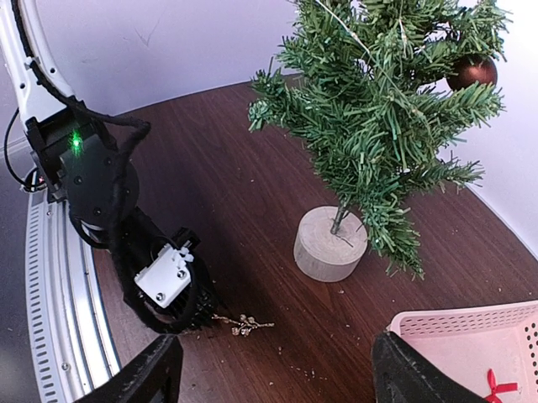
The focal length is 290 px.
With depth measured from the camera, does `depth(the tree) < depth(the stump)` hold? -> yes
Which way, right or left, should you tell someone standing behind the camera and facing the same way to turn so the pink perforated basket near (x=466, y=342) is straight ahead? -> right
Which direction, left or right, would you tug the tree to get it nearer the middle of the image? -> left
In the camera view, is neither 'the gripper is left of the stump' nor 'the stump is right of the gripper' false? -> yes
Should the operator aim the camera further left or right to frame the pink perforated basket near (x=466, y=342) in the middle? -> right
Moving the tree away from the photo's centre by pulling: which side is the puller on, left or right? -> right
